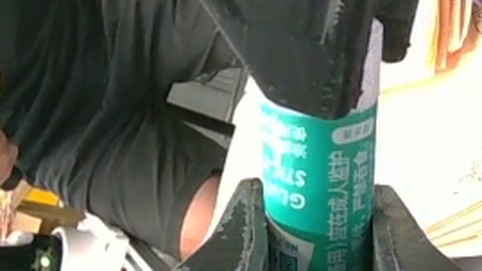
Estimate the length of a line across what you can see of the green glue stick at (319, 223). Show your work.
Actual size ~ 1.7 cm
Endpoints: (269, 221), (369, 225)
Apparent size = sqrt((369 - 269)**2 + (225 - 221)**2) = 100 px
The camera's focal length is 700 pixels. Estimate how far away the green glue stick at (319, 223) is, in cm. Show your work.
Depth = focal length * actual size / apparent size = 700 * 1.7 / 100 = 11.9 cm
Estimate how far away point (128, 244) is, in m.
0.898
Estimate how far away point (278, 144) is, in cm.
11.0
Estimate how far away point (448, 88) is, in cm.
50.8
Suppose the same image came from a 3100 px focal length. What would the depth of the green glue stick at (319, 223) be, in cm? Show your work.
Depth = focal length * actual size / apparent size = 3100 * 1.7 / 100 = 52.7 cm
